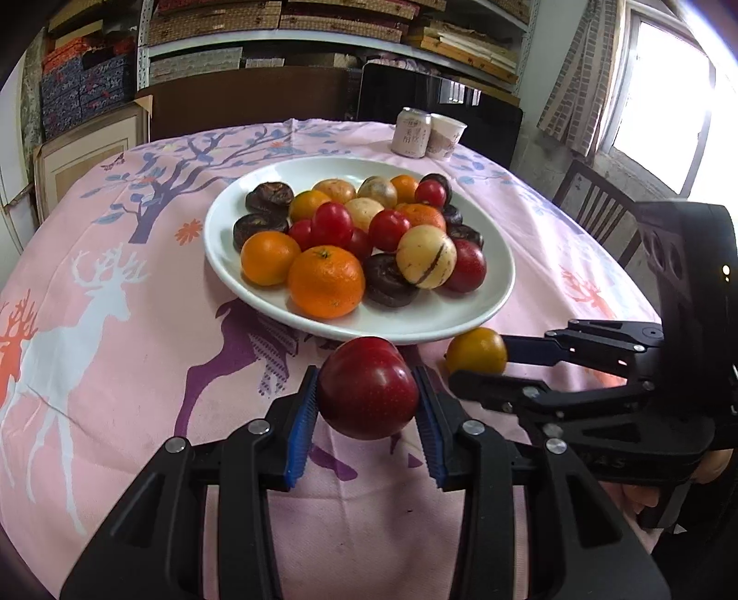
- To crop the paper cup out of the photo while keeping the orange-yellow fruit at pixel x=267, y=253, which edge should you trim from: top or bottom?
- top
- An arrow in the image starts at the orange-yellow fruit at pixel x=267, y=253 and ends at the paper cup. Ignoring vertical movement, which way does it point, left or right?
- right
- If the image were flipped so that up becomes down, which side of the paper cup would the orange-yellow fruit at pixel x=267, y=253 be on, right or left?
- left
